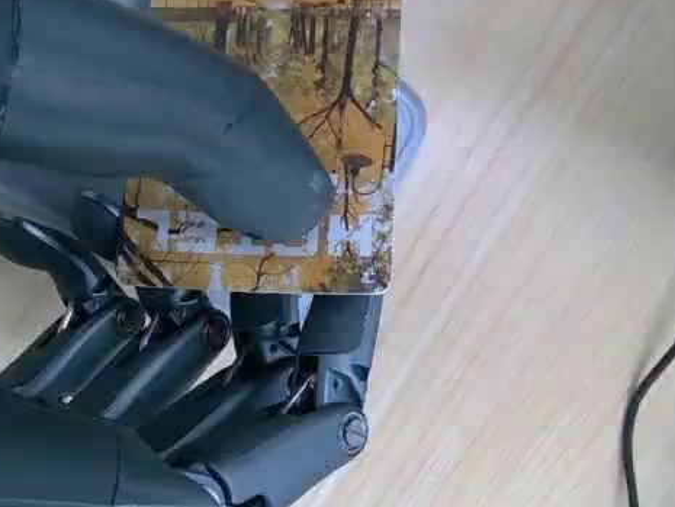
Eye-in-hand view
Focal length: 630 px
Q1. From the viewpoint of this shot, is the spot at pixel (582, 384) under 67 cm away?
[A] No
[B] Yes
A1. [B] Yes

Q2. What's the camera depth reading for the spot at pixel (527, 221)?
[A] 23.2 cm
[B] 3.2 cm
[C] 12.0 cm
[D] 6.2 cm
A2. [A] 23.2 cm

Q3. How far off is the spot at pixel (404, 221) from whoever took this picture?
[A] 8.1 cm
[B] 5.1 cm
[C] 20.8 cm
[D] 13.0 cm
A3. [C] 20.8 cm

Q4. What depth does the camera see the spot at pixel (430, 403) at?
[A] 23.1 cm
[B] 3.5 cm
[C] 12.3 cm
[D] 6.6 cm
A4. [A] 23.1 cm

